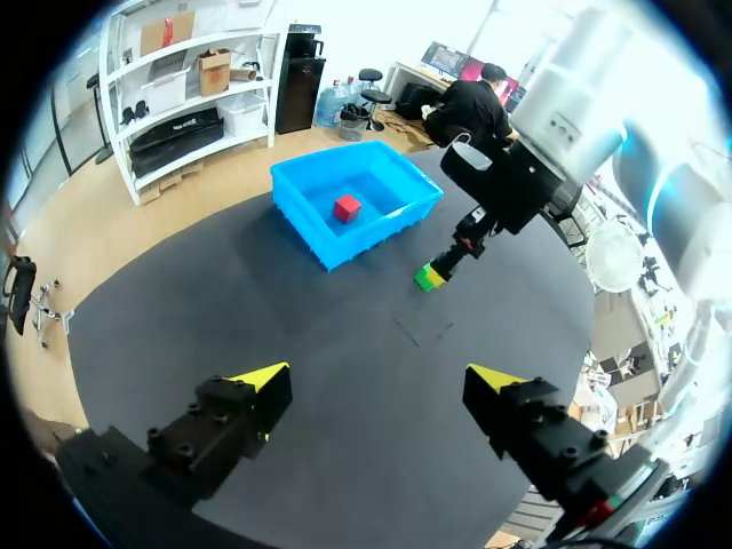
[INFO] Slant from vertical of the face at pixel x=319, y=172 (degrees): 4
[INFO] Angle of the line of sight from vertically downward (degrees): 34
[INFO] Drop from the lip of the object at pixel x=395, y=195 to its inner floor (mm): 68
